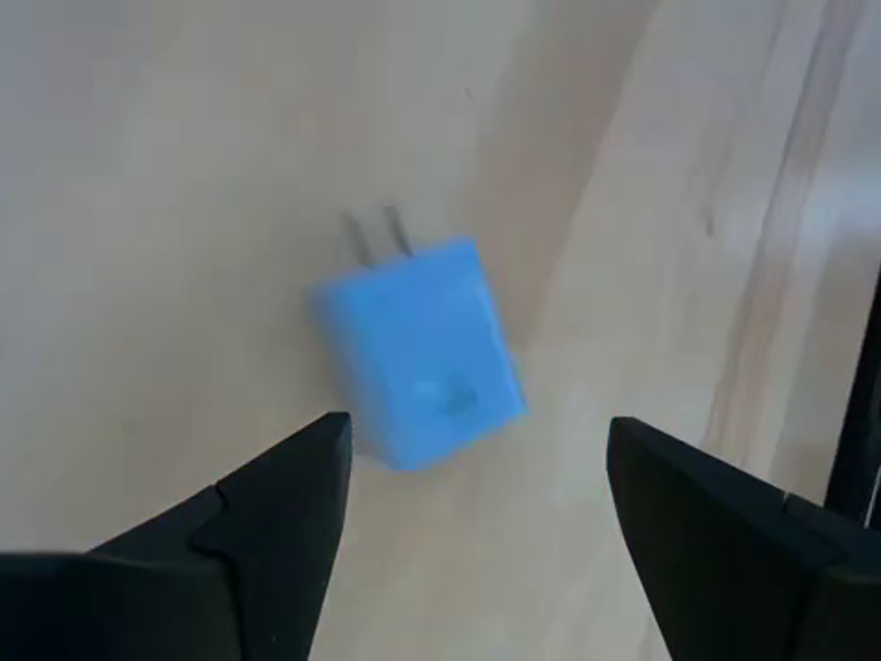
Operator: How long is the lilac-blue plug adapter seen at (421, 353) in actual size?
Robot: Approximately 75 millimetres
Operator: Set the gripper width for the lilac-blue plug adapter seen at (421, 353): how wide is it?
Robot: Approximately 50 millimetres
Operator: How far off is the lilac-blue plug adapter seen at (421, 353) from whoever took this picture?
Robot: Approximately 164 millimetres
